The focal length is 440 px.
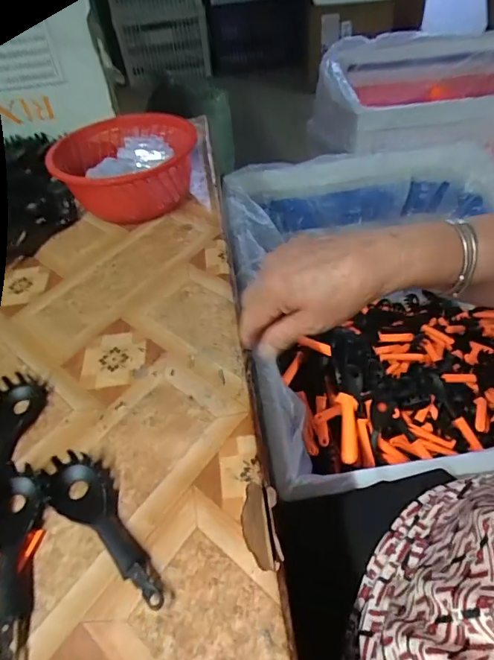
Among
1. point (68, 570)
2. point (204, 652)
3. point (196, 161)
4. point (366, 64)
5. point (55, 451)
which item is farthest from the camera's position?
point (366, 64)

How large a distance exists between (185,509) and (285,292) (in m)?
0.17

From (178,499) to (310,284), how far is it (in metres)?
0.18

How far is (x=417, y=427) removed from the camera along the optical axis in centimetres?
74.4

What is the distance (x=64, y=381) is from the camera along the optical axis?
15.45 inches

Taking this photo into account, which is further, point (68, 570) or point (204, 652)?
point (68, 570)

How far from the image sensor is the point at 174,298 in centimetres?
45.7

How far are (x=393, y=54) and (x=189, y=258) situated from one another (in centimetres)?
200.2

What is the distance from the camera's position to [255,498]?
0.31 m

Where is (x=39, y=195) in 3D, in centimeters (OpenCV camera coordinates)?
(-28.1, -18.1, 59.6)

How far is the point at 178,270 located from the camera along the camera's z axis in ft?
1.60

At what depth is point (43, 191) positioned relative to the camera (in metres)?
0.60

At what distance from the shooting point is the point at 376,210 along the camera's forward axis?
113.3cm

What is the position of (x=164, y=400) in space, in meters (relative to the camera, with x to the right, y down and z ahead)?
(-0.069, 0.059, 0.368)

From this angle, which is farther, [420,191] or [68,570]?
[420,191]

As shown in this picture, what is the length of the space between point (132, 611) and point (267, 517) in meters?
0.10

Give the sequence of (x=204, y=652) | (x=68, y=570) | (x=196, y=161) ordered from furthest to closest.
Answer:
(x=196, y=161) → (x=68, y=570) → (x=204, y=652)

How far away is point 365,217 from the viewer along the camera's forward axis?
3.788ft

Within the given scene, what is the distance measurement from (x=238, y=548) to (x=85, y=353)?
0.743 feet

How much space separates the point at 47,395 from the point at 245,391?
0.566ft

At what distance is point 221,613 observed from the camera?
262 millimetres

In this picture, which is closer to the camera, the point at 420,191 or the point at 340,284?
the point at 340,284

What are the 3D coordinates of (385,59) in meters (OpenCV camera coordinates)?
(0.626, -1.220, 1.990)
